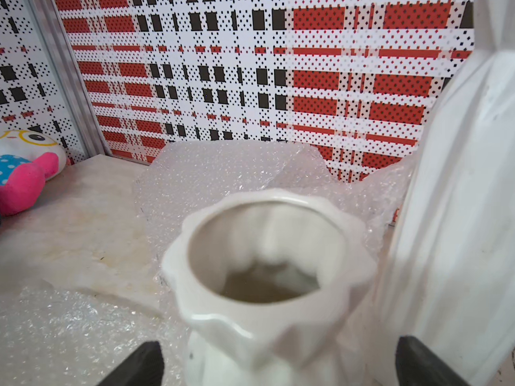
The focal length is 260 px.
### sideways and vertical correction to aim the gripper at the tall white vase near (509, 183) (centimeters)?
9.5 cm right, 4.9 cm up.

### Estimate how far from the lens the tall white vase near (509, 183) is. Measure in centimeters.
~10.9 cm.

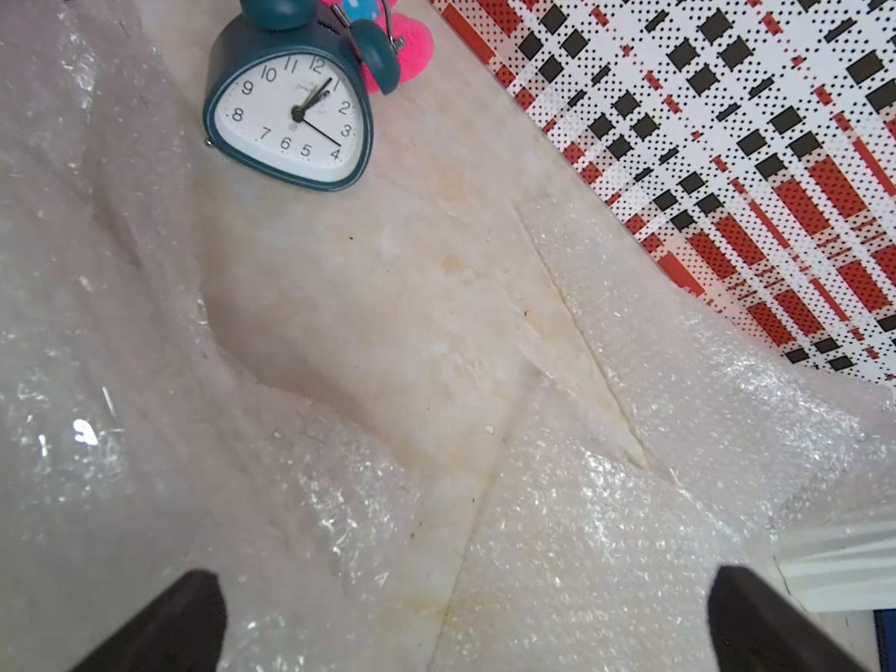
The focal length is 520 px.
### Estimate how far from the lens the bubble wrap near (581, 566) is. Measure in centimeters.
~32.4 cm.

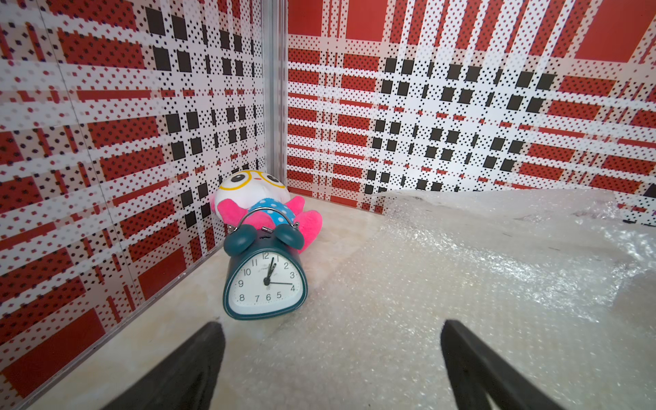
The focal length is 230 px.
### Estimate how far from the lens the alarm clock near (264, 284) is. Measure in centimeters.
~24.5 cm.

